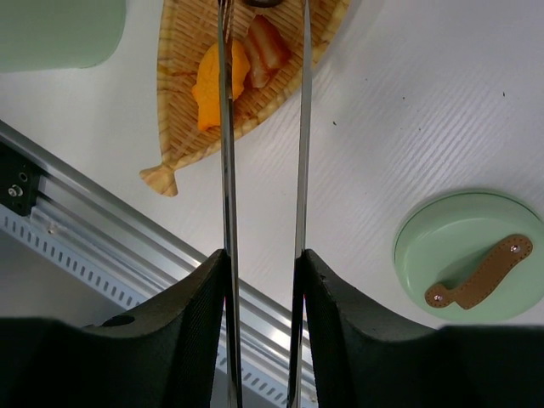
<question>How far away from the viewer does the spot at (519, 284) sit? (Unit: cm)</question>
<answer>About 23.3 centimetres from the camera.</answer>
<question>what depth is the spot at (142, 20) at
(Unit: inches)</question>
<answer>That's 9.9 inches.</answer>
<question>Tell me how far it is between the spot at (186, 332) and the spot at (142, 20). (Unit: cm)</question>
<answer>It's about 26.0 centimetres.</answer>
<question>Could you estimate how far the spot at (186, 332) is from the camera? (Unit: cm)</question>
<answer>Close to 7.2 centimetres.</answer>
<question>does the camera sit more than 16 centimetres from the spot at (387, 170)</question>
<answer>Yes</answer>
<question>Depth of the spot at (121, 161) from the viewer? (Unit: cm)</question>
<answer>It's about 31.3 centimetres away.</answer>
